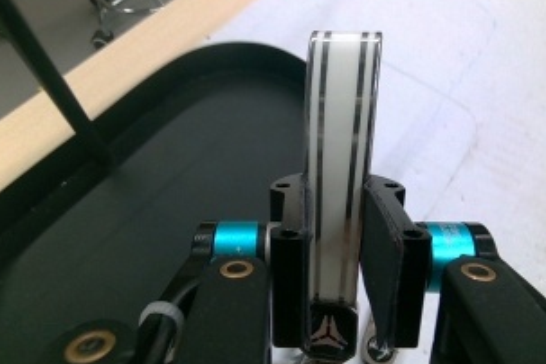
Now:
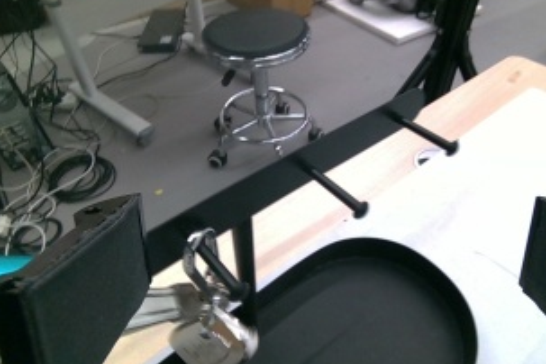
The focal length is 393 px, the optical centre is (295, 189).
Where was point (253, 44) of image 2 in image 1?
out of view
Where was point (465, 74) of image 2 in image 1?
out of view
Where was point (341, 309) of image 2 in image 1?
[207, 125]
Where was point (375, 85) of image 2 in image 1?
out of view
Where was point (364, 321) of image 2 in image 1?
[234, 133]
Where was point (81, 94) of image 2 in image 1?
out of view
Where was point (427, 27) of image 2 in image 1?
out of view
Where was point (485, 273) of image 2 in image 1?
hidden
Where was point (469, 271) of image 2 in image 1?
hidden
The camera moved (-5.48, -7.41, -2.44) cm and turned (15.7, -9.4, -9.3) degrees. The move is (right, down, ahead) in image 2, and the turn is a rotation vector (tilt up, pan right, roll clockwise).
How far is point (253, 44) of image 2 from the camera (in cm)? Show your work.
Match in image 1: out of view, so can't triangulate
Depth ≈ 106.3 cm
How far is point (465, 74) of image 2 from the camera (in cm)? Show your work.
Match in image 1: out of view, so can't triangulate
Depth ≈ 143.3 cm
